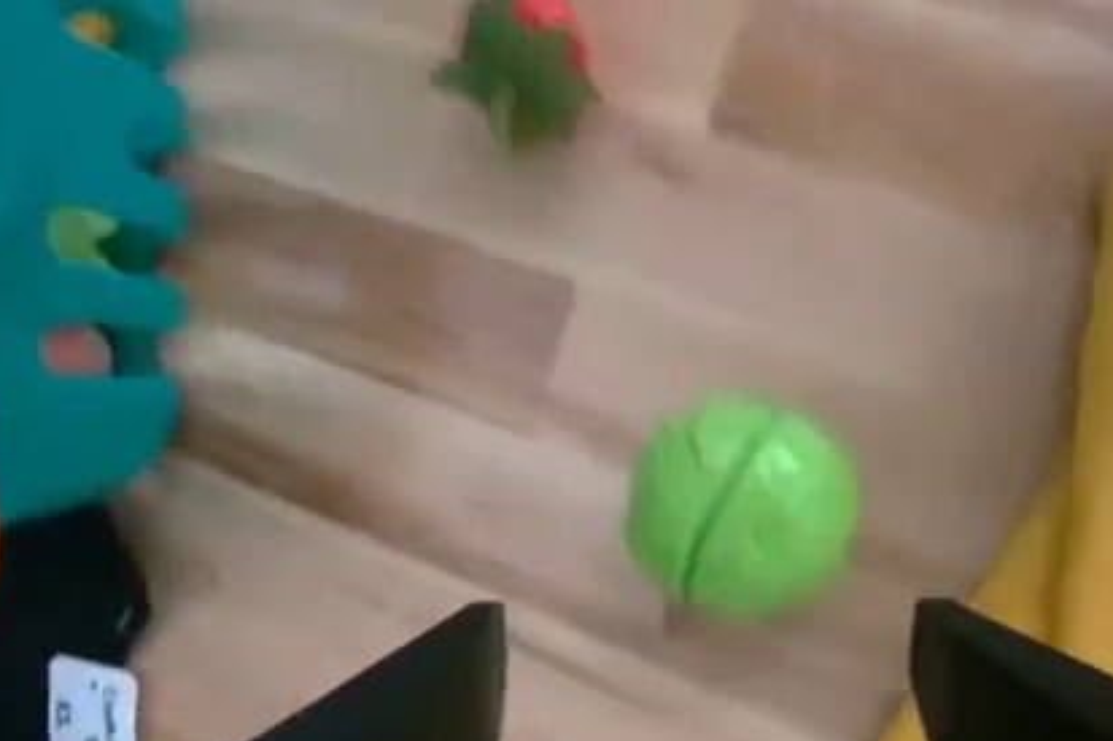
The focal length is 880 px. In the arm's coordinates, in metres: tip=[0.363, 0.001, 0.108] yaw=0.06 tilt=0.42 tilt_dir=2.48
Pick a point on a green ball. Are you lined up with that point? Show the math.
Green ball: at (742, 516)
Spot straight below the gripper: (809, 544)
Gap right in the picture: about -0.014 m
Gap up in the picture: about 0.006 m
Picture right, in the arm's axes = (cos(yaw), sin(yaw)) = (cos(0.06), sin(0.06)) = (0.998, 0.060)
Picture up, in the arm's axes = (-sin(yaw), cos(yaw)) = (-0.060, 0.998)
Move = gap right * picture right + gap up * picture up = -0.014 * (0.998, 0.060) + 0.006 * (-0.060, 0.998) = (-0.014, 0.005) m
New position = tip + move = (0.363, 0.001) + (-0.014, 0.005) = (0.349, 0.006) m
Distance to move = sqrt((-0.014)^2 + 0.005^2) = 0.015 m
Lined up (within 0.02 m)? 0.015 < 0.02, so yes
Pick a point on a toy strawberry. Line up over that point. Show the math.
Toy strawberry: at (521, 68)
Spot straight below the gripper: (809, 544)
Gap right in the picture: about -0.067 m
Gap up in the picture: about 0.104 m
Picture right, in the arm's axes = (cos(yaw), sin(yaw)) = (cos(0.06), sin(0.06)) = (0.998, 0.060)
Picture up, in the arm's axes = (-sin(yaw), cos(yaw)) = (-0.060, 0.998)
Move = gap right * picture right + gap up * picture up = -0.067 * (0.998, 0.060) + 0.104 * (-0.060, 0.998) = (-0.073, 0.100) m
New position = tip + move = (0.363, 0.001) + (-0.073, 0.100) = (0.290, 0.101) m
Distance to move = sqrt((-0.073)^2 + 0.100^2) = 0.124 m
Lined up before the move (within 0.02 m)? 0.124 >= 0.02, so no
